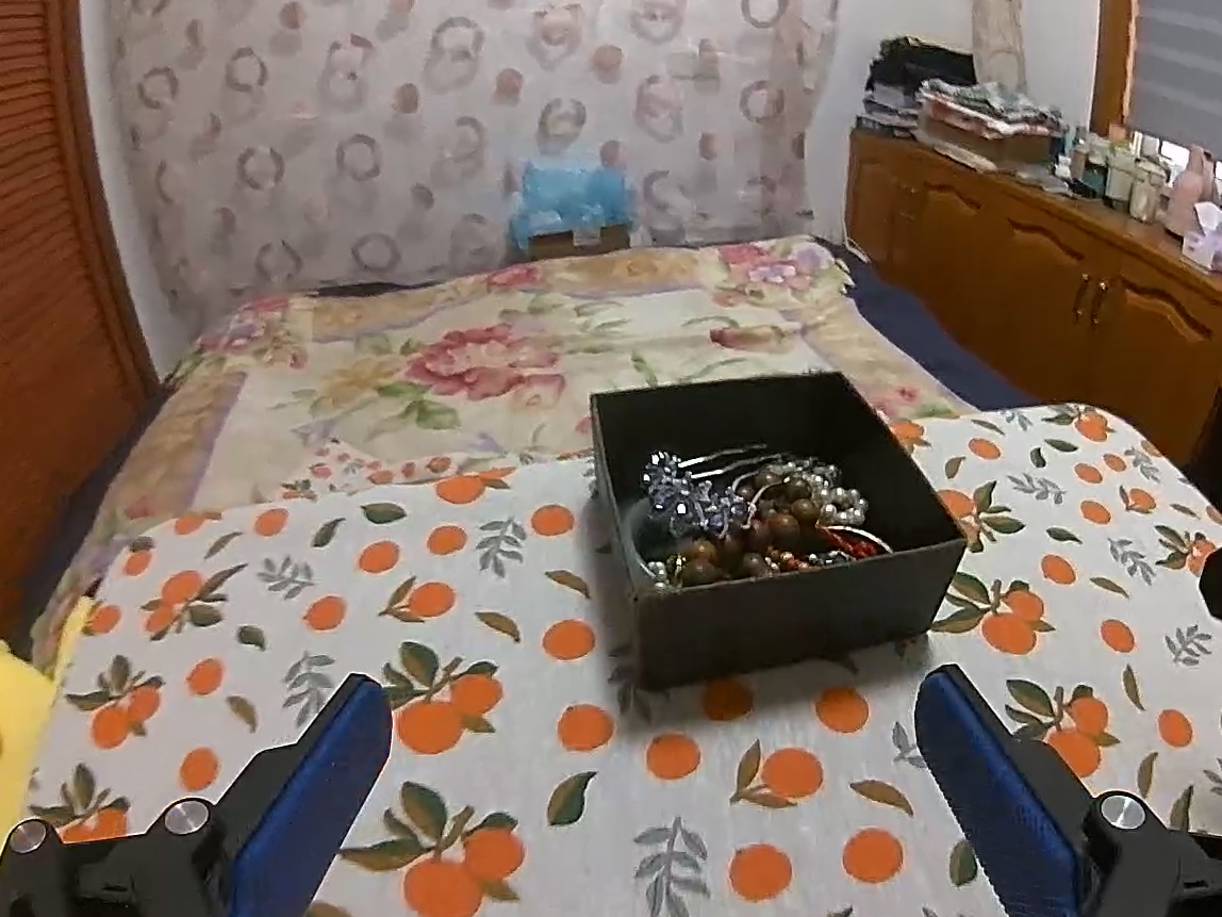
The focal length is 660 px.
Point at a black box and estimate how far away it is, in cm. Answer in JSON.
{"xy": [736, 625], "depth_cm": 22.7}
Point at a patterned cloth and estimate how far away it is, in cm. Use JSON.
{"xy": [599, 904], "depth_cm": 17.9}
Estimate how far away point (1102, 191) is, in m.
1.347
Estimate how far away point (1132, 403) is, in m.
1.157
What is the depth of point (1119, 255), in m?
1.104
